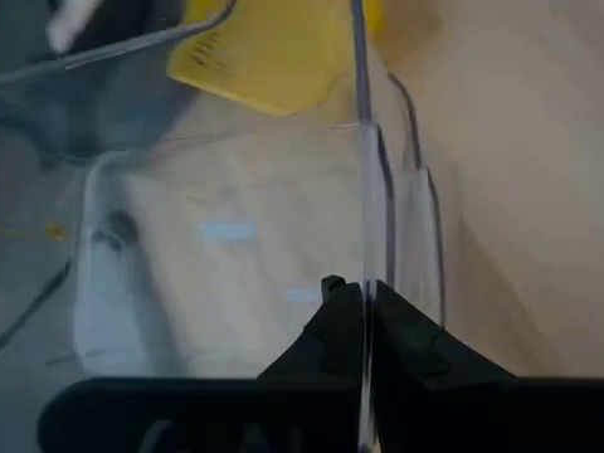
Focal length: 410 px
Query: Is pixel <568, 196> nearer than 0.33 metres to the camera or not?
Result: yes
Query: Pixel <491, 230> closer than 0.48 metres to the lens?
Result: yes
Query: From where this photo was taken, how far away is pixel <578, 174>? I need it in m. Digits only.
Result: 0.212
